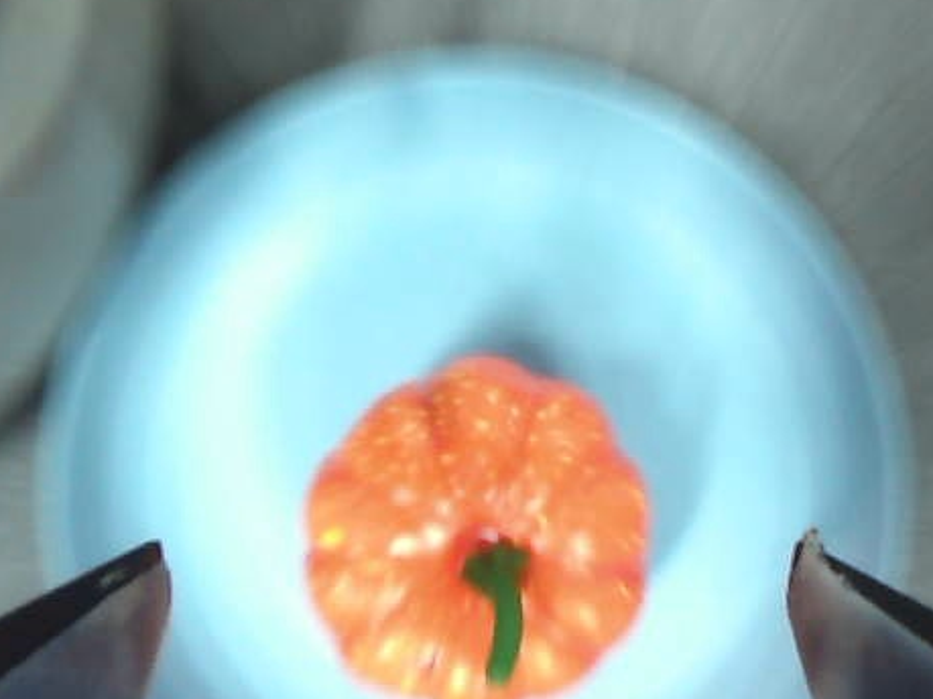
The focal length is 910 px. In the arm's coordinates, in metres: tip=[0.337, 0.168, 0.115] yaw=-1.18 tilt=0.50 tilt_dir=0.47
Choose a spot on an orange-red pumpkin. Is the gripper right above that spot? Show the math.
Orange-red pumpkin: at (480, 537)
Where the gripper would land: (489, 551)
Offset right in the image ≈ -0.002 m
Offset up in the image ≈ 0.003 m
Image right, in the arm's axes = (cos(yaw), sin(yaw)) = (cos(-1.18), sin(-1.18)) = (0.381, -0.925)
Image up, in the arm's axes = (-sin(yaw), cos(yaw)) = (0.925, 0.381)
Move = offset right × image right + offset up × image up = -0.002 × (0.381, -0.925) + 0.003 × (0.925, 0.381) = (0.002, 0.003) m
New position = tip + move = (0.337, 0.168) + (0.002, 0.003) = (0.339, 0.171) m
Length of the move = √(0.002² + 0.003²) = 0.004 m
Lined up (within 0.02 m)? 0.004 < 0.02, so yes
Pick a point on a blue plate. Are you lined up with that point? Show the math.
Blue plate: at (427, 232)
Where the gripper would land: (489, 551)
Offset right in the image ≈ -0.018 m
Offset up in the image ≈ 0.080 m
Image right, in the arm's axes = (cos(yaw), sin(yaw)) = (cos(-1.18), sin(-1.18)) = (0.381, -0.925)
Image up, in the arm's axes = (-sin(yaw), cos(yaw)) = (0.925, 0.381)
Move = offset right × image right + offset up × image up = -0.018 × (0.381, -0.925) + 0.080 × (0.925, 0.381) = (0.067, 0.047) m
New position = tip + move = (0.337, 0.168) + (0.067, 0.047) = (0.404, 0.215) m
Length of the move = √(0.067² + 0.047²) = 0.082 m
Lined up (within 0.02 m)? 0.082 ≥ 0.02, so no
